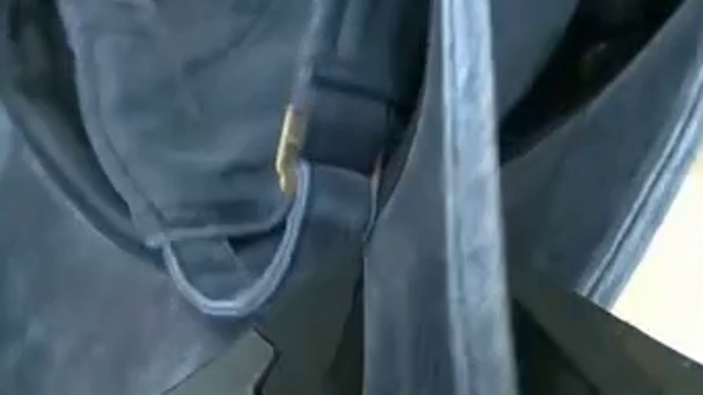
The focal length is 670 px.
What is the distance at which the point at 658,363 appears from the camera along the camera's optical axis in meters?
0.068

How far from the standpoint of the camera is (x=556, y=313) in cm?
8.0

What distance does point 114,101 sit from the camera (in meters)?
0.162

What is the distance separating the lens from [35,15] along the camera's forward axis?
168mm

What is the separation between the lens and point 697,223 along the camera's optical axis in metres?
0.232

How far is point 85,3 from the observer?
16.4 cm

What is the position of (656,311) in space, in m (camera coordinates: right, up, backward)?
(0.113, -0.042, -0.246)

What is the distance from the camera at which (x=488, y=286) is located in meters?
0.080

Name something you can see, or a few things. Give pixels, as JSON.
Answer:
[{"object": "hat", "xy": [124, 210]}]

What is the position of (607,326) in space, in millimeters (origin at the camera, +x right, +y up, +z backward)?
(29, -15, -76)

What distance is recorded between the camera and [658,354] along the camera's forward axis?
69 millimetres
